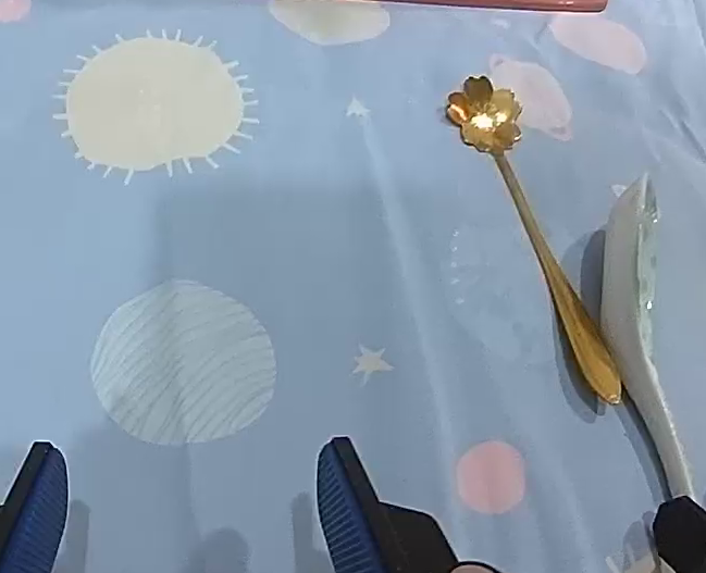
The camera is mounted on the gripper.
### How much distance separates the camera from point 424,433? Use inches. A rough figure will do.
Point 424,433 has a depth from the camera of 7 in.

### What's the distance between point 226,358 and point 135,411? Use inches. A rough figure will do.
The real-world distance between point 226,358 and point 135,411 is approximately 1 in.

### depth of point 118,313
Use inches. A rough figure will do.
The camera is separated from point 118,313 by 7 in.

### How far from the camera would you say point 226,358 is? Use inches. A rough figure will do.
In camera coordinates, point 226,358 has a depth of 7 in.

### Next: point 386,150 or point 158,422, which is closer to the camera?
Checking point 386,150 against point 158,422, the one with less depth is point 158,422.

